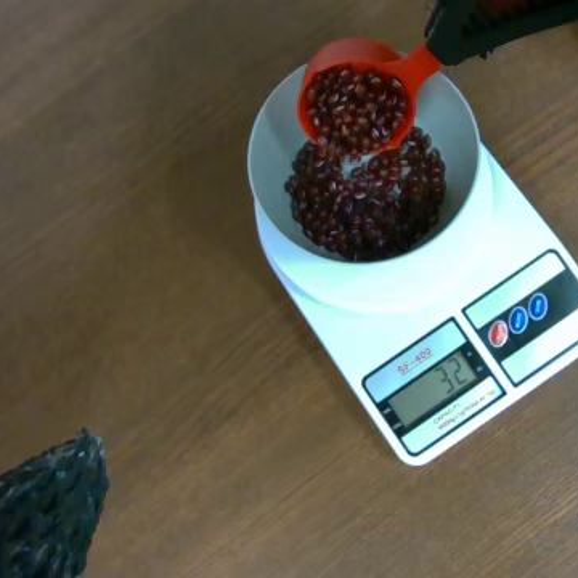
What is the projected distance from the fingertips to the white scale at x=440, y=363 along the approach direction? 18.8 cm from the fingertips.
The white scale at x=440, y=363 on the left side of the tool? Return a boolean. False
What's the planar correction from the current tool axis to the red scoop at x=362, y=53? Go 0.2 cm to the right and 6.5 cm up.
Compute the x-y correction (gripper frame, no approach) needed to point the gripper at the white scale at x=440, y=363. The sideways and vertical offset from the gripper's axis to the white scale at x=440, y=363 is 5.0 cm to the right and 10.4 cm down.
